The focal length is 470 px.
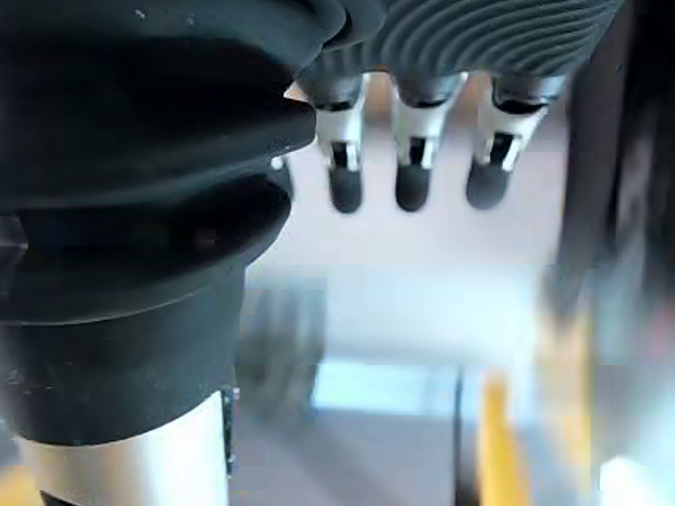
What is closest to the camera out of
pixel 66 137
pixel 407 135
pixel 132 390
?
pixel 66 137

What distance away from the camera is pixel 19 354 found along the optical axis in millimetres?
64

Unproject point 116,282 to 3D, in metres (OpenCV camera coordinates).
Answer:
(-0.026, 0.004, 0.057)

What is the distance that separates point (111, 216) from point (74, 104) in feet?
0.04

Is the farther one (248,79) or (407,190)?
(407,190)

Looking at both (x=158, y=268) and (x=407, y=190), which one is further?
(x=407, y=190)

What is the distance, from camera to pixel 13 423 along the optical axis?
0.236 feet

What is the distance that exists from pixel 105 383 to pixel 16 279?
21mm

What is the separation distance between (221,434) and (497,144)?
128mm

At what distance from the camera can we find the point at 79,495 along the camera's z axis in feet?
0.26

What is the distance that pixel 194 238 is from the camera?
6.3cm

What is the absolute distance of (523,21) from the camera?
8.6 cm

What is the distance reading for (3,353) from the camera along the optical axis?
0.06m

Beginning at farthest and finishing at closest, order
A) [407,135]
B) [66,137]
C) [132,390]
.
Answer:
[407,135]
[132,390]
[66,137]

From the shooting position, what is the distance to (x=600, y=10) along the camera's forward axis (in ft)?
0.29

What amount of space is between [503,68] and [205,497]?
10.5 centimetres

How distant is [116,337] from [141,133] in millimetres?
30

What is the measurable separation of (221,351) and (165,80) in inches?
1.73

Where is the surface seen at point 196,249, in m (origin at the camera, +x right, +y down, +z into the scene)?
(-0.018, 0.000, 0.063)

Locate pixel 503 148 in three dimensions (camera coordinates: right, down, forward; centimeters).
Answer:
(5.8, -3.7, 16.4)

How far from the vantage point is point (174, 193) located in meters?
0.06

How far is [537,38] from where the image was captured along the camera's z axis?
92mm

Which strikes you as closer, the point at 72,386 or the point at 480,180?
the point at 72,386
